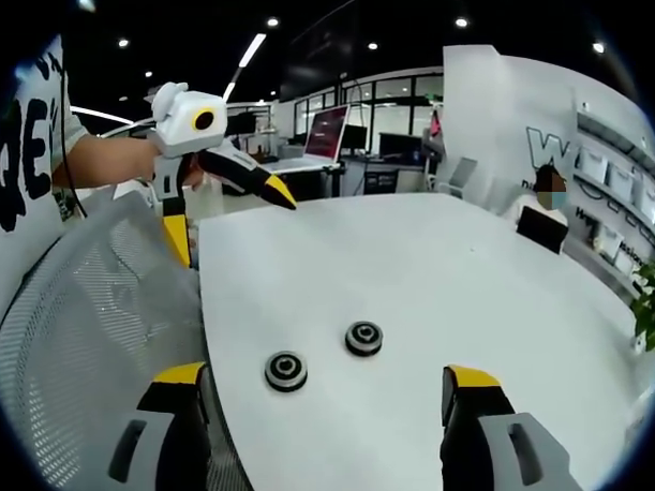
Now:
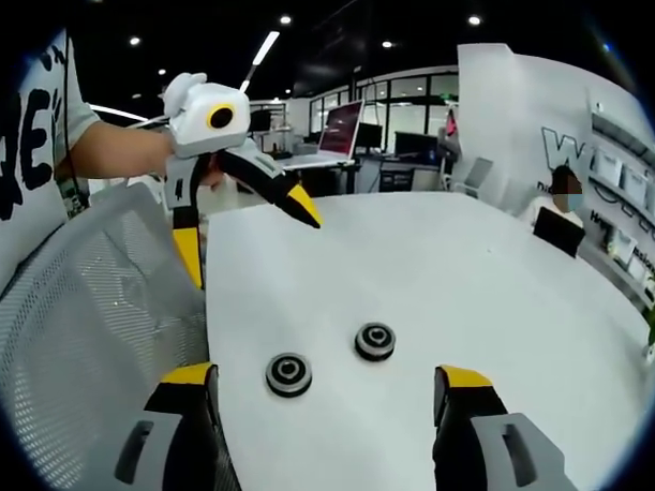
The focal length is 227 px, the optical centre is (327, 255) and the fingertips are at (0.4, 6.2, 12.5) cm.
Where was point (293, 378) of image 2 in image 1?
[290, 374]
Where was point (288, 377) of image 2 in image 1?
[286, 373]
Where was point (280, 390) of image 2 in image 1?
[278, 385]
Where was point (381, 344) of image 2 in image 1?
[369, 341]
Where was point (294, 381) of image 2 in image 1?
[291, 376]
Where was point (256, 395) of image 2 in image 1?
[256, 390]
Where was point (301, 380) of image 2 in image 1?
[297, 375]
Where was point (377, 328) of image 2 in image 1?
[365, 326]
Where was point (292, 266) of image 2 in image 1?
[281, 268]
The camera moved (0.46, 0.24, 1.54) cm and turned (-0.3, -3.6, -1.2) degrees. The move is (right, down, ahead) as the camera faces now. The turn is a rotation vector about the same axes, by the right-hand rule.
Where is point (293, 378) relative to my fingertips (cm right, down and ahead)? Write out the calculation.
In image 1: (290, 374)
Lens distortion: too large to triangulate
Depth by eye ~ 17.8 cm
Right of the camera ~ -3.0 cm
Down from the camera ~ 11.0 cm
Offset = (right, down, depth) - fingertips = (-3.0, 11.0, 17.8) - (0.4, 6.2, 12.5) = (-3.4, 4.8, 5.3) cm
Between the fingers? no
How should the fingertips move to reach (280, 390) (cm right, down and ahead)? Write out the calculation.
In image 1: (278, 385)
Lens distortion: noticeable, but triangulation still works here
With the camera's turn undone = (278, 385) rotated by (0.3, 3.6, 1.2) degrees = (290, 381)
Shift in x = 290 - 280 = 10 px
Pixels from centre = 290 - 327 = -37 px
Depth = (focal length * move right - pixels from centre * move ahead) / shift = (227 * 0.46 - (-37) * 1.54) / 10 = (104.42 - (-56.98)) / 10 = 161.4 / 10 = 16.1 cm
Right of the camera ~ -3.9 cm
Down from the camera ~ 11.2 cm
Offset = (right, down, depth) - fingertips = (-3.9, 11.2, 16.1) - (0.4, 6.2, 12.5) = (-4.3, 5.0, 3.6) cm
Between the fingers? no
